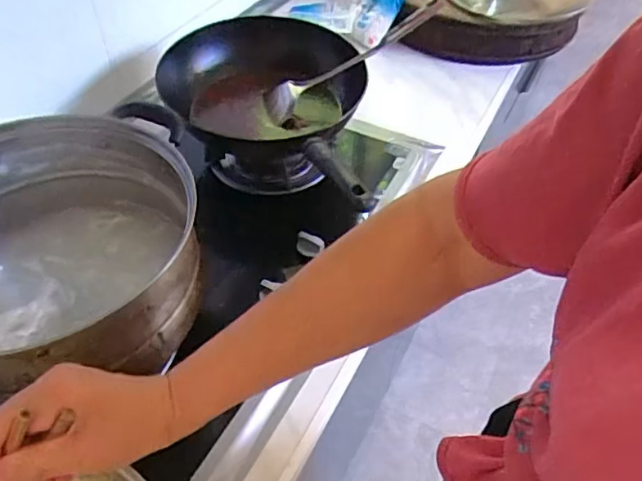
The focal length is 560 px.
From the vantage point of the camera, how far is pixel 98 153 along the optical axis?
676mm

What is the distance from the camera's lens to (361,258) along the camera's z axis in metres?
0.390

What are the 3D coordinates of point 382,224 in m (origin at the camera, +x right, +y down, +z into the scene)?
(0.044, -0.011, 0.397)

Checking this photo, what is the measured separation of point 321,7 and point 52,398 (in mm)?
974

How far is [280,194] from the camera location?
2.936ft

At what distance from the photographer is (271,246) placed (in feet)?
3.233

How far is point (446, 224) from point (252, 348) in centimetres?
15.9

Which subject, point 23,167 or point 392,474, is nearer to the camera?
point 23,167

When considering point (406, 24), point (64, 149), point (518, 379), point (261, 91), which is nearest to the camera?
point (64, 149)

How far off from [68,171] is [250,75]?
0.375 meters

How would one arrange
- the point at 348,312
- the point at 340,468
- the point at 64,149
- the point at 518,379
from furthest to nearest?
the point at 518,379
the point at 340,468
the point at 64,149
the point at 348,312

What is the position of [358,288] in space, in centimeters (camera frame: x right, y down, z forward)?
(2.6, 3.4, 38.8)

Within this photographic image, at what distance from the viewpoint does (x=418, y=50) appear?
106.3 cm

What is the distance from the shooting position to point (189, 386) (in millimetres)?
374

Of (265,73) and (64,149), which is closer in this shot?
(64,149)

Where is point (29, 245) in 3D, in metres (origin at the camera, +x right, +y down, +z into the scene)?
(-0.349, 0.007, 0.682)

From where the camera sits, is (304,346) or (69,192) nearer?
(304,346)

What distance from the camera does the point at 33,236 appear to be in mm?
687

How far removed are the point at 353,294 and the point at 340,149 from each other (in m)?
0.599

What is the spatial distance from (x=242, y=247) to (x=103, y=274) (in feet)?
1.112

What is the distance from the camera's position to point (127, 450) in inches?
14.23

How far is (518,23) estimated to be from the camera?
1053mm

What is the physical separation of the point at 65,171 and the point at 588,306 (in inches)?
24.23
